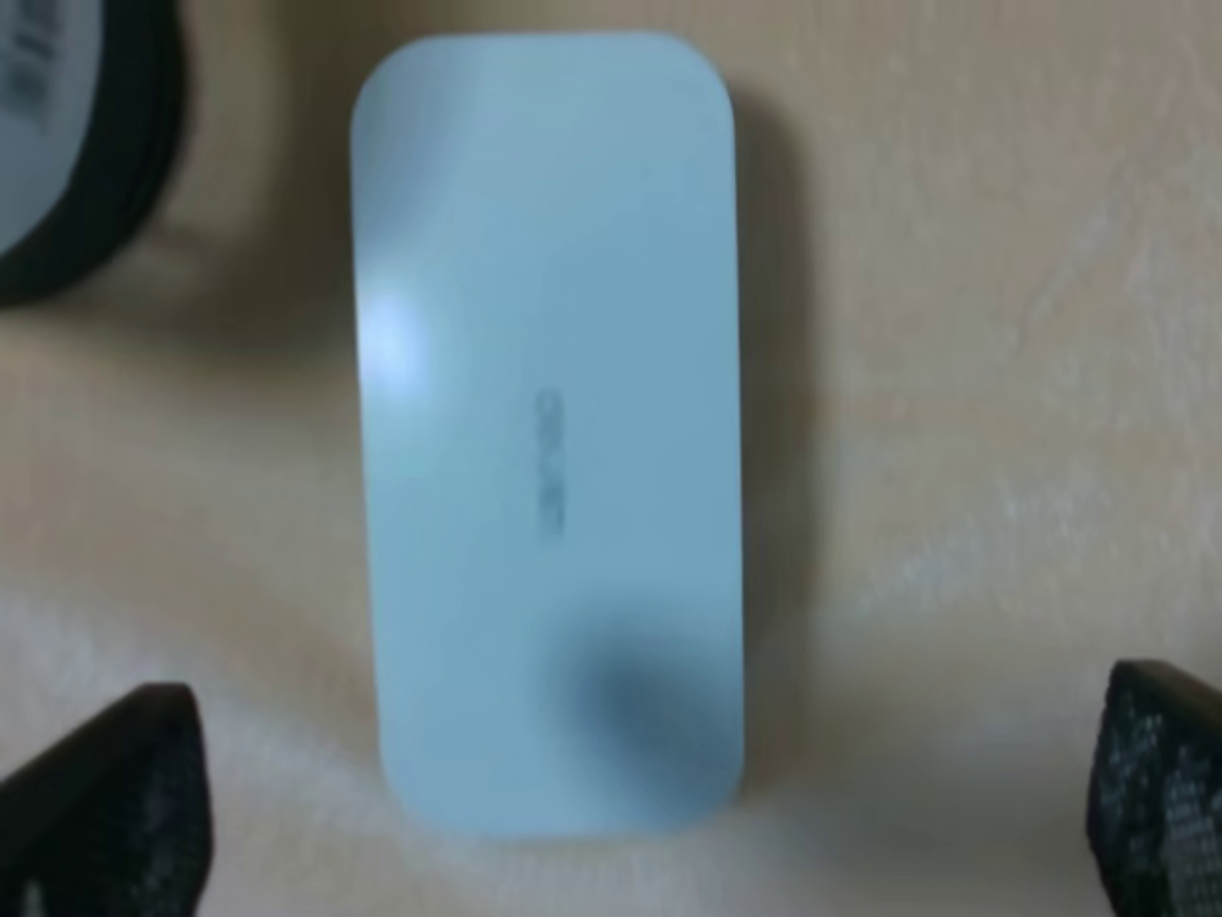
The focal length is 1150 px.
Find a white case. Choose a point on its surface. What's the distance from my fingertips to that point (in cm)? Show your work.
Where the fingertips would meet: at (651, 761), depth ≈ 12.0 cm
White case: at (545, 430), depth ≈ 18.2 cm
Forward = object depth - fingertip depth = 18.2 - 12.0 = 6.2 cm
Right of the fingertips ≈ -1.4 cm
Down from the fingertips ≈ -3.6 cm
Straight-line distance = √(forward² + right² + down²) = √(6.2² + (-1.4)² + (-3.6)²) = 7.3 cm
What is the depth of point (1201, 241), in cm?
19.8
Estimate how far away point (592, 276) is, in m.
0.179
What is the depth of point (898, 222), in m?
0.199
